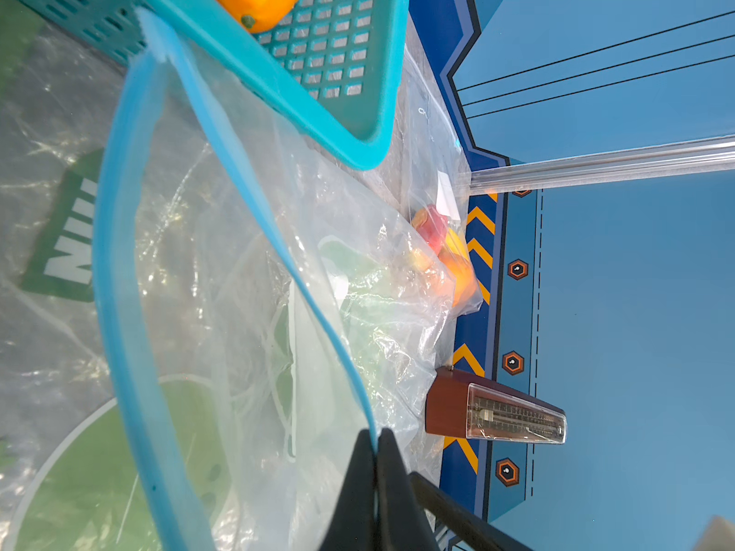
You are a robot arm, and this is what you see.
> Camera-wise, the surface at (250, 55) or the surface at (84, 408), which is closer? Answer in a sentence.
Weighing the surface at (250, 55) against the surface at (84, 408) for camera distance, the nearer is the surface at (250, 55).
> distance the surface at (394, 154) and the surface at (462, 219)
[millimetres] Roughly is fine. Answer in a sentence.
Measured point to point, the surface at (394, 154) and the surface at (462, 219) are 327 mm apart.
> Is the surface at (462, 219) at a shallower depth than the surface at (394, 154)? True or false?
False.
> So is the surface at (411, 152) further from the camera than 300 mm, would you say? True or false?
True.
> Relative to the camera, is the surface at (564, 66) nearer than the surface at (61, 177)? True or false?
False.
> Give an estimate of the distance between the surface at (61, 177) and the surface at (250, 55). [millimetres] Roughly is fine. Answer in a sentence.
From the surface at (61, 177) to the surface at (250, 55) it is 110 mm.
